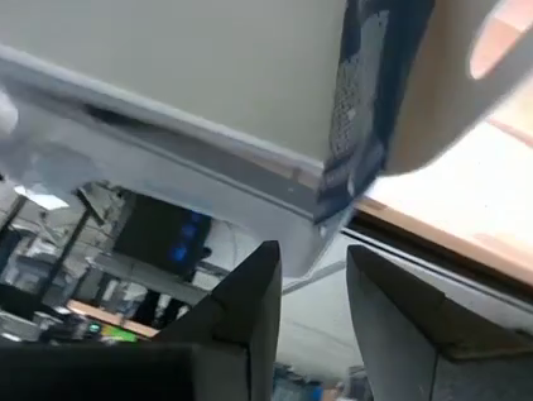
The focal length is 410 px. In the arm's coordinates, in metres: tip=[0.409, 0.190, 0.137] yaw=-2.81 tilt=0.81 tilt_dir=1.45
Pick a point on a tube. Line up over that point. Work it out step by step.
Tube: pixel (370, 71)
Where the gripper would land: (340, 198)
Gap right in the picture ~ -0.005 m (measured in the arm's xy plane; from this camera angle, the point appears right of the landing spot)
Gap up in the picture ~ 0.023 m
Picture right, in the arm's axes = (cos(yaw), sin(yaw)) = (cos(-2.81), sin(-2.81)) = (-0.946, -0.326)
Picture up, in the arm's axes = (-sin(yaw), cos(yaw)) = (0.326, -0.946)
Move = gap right * picture right + gap up * picture up = -0.005 * (-0.946, -0.326) + 0.023 * (0.326, -0.946) = (0.012, -0.020) m
New position = tip + move = (0.409, 0.190) + (0.012, -0.020) = (0.421, 0.170) m
Length of the move = sqrt(0.012**2 + (-0.020)**2) = 0.023 m
Lined up before moving (within 0.02 m)? 0.023 >= 0.02, so no
